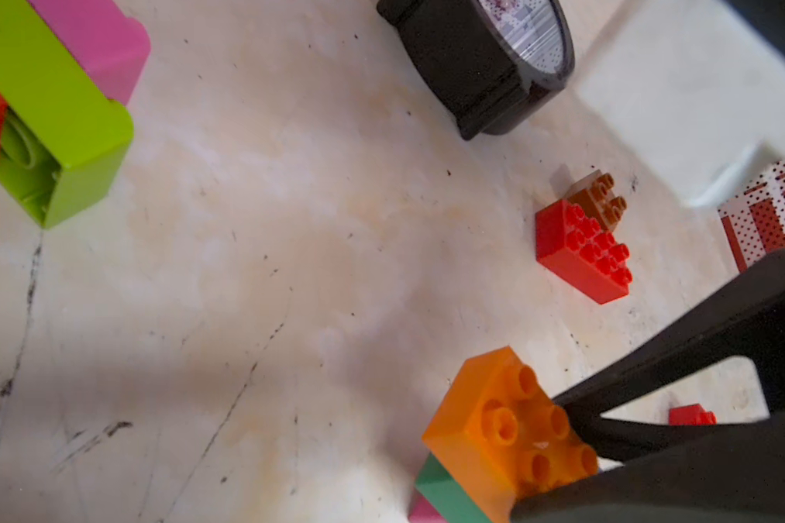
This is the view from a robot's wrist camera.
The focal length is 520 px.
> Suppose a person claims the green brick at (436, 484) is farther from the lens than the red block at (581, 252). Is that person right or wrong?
wrong
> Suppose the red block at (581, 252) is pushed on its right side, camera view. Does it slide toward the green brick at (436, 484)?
yes
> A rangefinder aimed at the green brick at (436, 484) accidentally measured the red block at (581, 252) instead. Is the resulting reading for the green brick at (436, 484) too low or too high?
too high
